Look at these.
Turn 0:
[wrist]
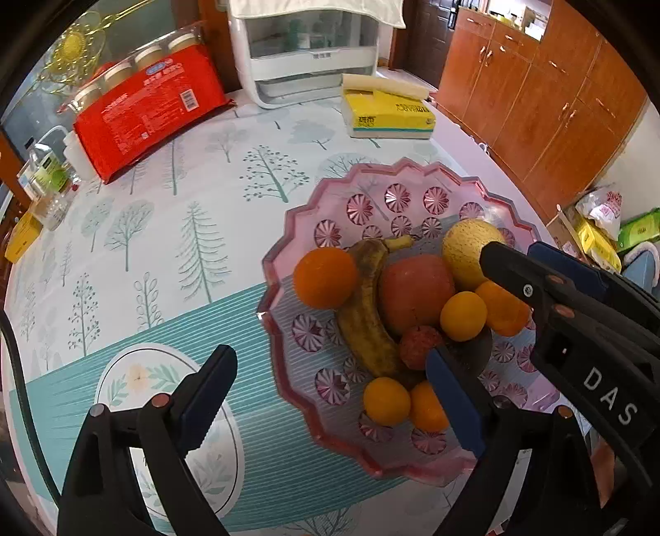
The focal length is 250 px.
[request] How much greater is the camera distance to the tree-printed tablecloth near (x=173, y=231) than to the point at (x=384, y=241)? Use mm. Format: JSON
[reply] {"estimate_mm": 47}
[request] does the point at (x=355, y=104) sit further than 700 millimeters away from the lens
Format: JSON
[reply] {"estimate": false}
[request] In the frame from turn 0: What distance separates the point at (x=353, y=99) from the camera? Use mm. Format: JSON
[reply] {"estimate_mm": 311}
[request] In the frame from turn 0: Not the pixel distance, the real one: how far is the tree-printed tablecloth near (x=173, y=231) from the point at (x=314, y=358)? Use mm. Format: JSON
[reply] {"estimate_mm": 238}
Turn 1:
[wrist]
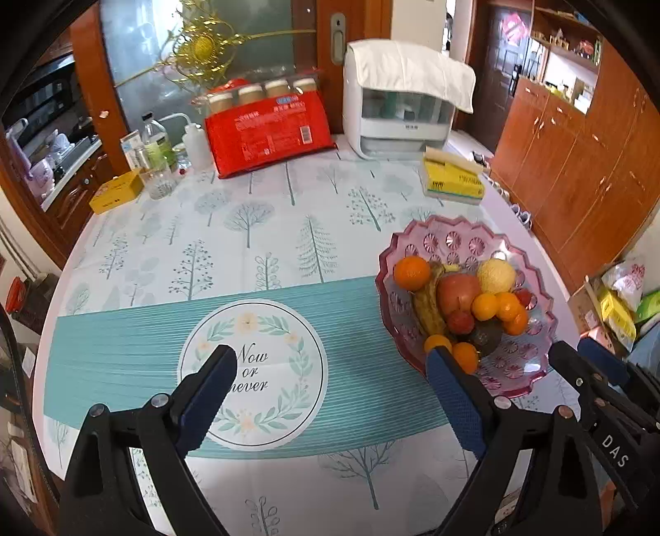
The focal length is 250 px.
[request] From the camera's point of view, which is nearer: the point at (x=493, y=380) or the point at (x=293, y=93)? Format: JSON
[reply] {"estimate": "point at (x=493, y=380)"}
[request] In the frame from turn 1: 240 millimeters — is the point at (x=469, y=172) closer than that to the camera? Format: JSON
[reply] {"estimate": false}
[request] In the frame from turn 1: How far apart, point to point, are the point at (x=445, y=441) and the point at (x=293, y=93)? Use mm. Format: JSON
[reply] {"estimate_mm": 702}
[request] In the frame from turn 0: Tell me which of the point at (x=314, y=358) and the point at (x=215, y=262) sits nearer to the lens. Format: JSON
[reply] {"estimate": "point at (x=314, y=358)"}
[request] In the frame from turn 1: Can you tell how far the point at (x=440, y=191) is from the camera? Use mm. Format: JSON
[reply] {"estimate_mm": 467}
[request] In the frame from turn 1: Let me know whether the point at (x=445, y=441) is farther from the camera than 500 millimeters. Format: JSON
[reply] {"estimate": false}
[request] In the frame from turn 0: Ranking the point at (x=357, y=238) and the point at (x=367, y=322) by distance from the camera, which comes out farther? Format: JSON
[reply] {"estimate": "point at (x=357, y=238)"}
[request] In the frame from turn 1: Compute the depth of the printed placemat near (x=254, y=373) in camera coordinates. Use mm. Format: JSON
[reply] {"estimate_mm": 292}
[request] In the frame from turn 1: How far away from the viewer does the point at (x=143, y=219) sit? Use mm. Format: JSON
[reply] {"estimate_mm": 468}
